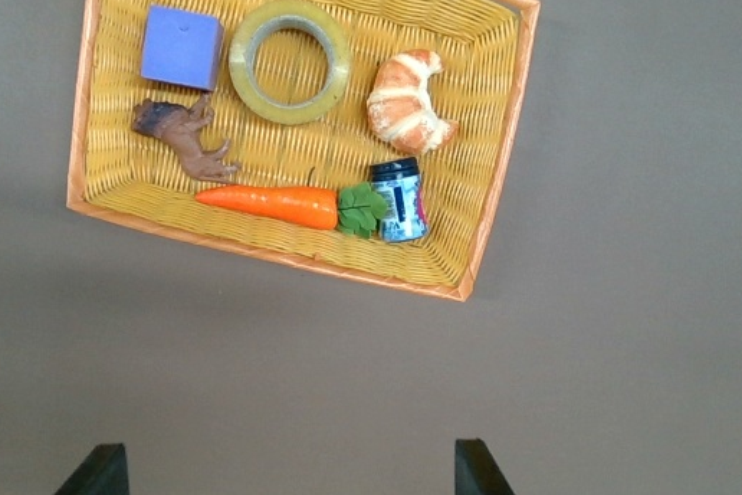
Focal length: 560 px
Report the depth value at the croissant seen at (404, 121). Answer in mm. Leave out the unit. 529
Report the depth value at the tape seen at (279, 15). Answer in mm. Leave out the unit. 508
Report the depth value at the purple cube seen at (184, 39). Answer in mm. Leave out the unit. 490
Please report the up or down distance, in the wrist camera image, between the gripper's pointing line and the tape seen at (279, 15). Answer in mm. up by 230
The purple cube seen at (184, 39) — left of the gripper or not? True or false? true
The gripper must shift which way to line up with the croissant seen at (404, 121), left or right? right
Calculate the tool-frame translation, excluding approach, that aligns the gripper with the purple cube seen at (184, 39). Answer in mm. left by 114, up by 204
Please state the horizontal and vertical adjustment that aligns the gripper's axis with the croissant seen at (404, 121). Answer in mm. right by 86, up by 135
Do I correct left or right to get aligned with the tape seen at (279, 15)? left
